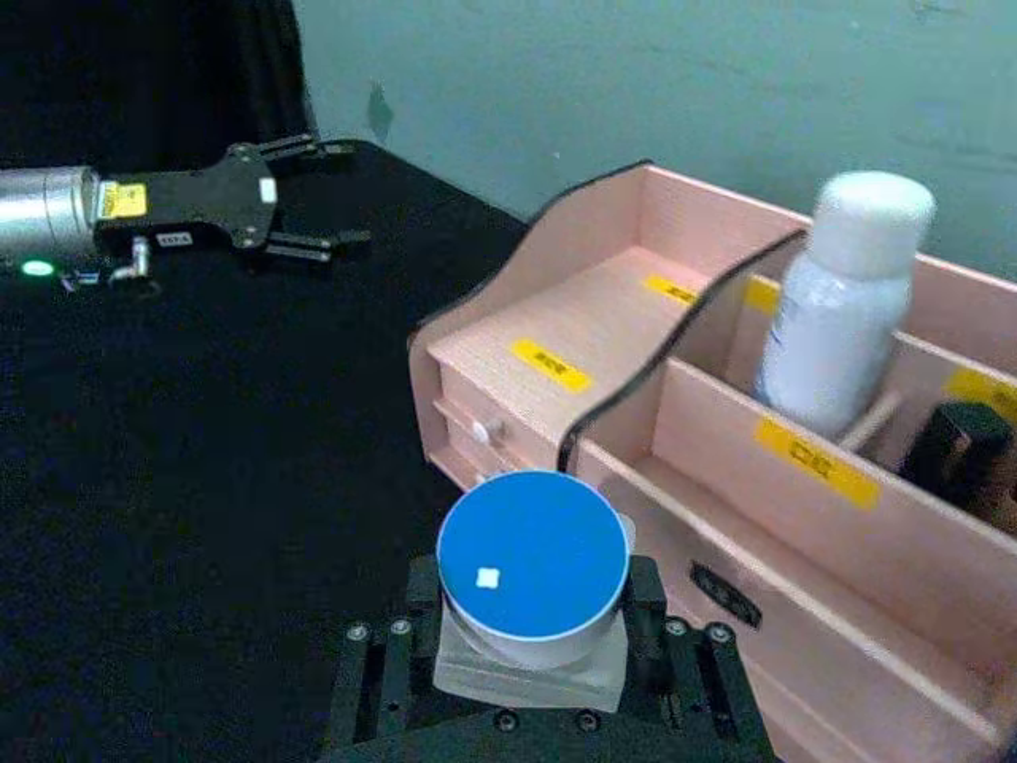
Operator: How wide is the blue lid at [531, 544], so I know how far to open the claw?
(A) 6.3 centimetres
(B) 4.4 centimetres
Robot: (B)
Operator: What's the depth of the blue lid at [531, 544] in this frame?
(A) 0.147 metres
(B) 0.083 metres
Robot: (A)
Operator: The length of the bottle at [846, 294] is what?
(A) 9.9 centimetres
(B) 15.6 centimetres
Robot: (A)
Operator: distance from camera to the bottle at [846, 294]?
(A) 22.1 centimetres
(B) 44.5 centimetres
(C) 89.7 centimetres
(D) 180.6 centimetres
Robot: (A)
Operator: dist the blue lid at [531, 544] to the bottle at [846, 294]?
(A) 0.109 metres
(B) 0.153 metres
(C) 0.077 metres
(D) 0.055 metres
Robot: (B)
